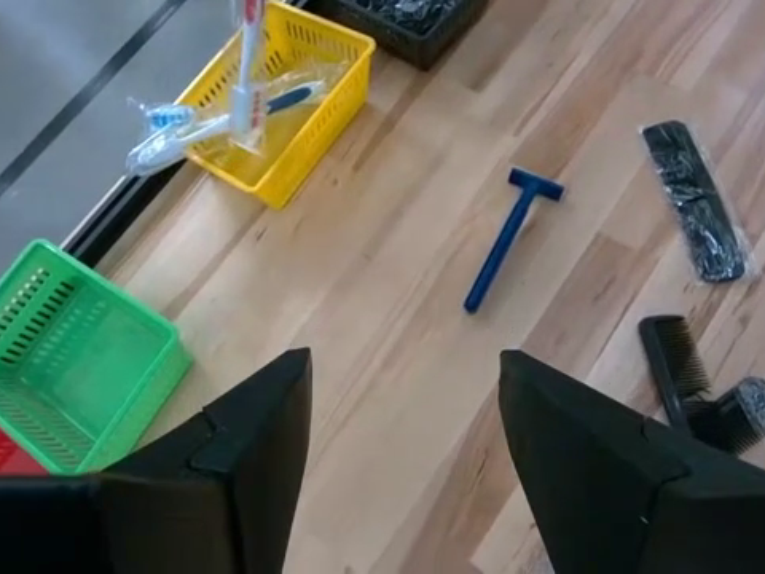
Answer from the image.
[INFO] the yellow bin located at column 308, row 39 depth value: 42.7 cm
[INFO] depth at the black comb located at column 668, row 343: 32.2 cm
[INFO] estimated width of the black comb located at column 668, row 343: 3.2 cm
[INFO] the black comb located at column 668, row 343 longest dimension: 6.3 cm
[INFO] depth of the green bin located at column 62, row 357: 40.1 cm
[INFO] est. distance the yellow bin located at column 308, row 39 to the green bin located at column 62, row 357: 32.4 cm
